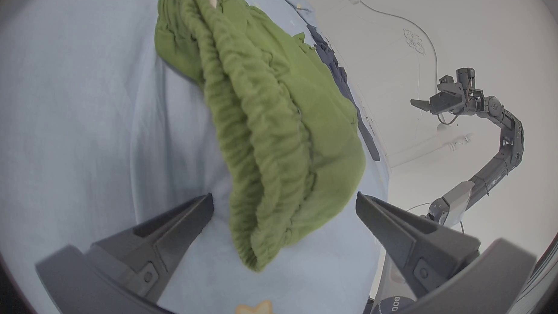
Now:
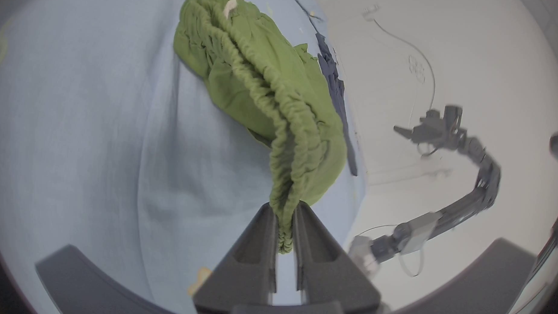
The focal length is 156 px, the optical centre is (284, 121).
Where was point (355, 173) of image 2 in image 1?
[377, 158]
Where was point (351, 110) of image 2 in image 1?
[357, 95]
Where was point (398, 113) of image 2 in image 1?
[405, 89]
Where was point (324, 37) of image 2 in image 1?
[315, 28]
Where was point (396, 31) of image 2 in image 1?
[385, 7]
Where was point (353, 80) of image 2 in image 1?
[352, 66]
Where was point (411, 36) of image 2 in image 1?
[401, 9]
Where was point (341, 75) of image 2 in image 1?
[340, 63]
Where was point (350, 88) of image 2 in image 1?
[350, 74]
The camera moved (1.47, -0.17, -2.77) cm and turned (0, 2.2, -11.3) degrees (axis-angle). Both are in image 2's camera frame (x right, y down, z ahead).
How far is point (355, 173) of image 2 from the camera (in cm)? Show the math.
Match in image 1: (377, 158)
Lens distortion: too large to triangulate
Depth ≈ 57.5 cm
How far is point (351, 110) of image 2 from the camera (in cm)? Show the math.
Match in image 1: (357, 95)
Lens distortion: small
Without the rotation = (357, 95) rotated by (0, -2.2, 11.3) degrees = (353, 109)
Shift in x = 353 − 351 = 2 px, too small to triangulate
Depth ≈ 105.9 cm
